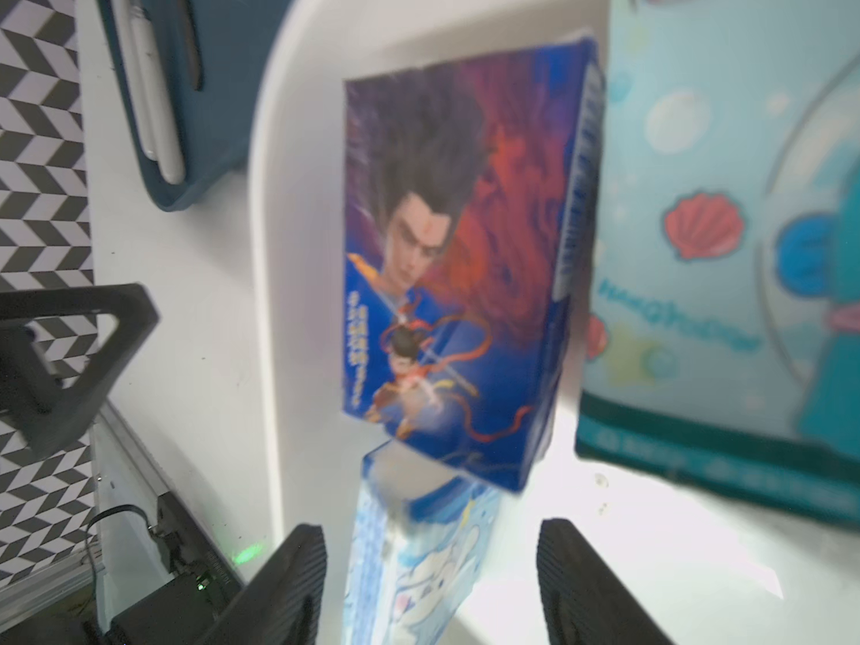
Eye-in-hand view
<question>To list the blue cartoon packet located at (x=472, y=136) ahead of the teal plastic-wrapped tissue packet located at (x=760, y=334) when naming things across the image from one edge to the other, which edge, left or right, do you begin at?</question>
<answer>left</answer>
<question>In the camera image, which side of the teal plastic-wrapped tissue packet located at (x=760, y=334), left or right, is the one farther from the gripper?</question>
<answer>right</answer>
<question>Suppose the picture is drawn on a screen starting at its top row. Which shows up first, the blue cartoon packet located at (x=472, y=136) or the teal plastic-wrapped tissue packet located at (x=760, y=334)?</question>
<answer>the blue cartoon packet</answer>
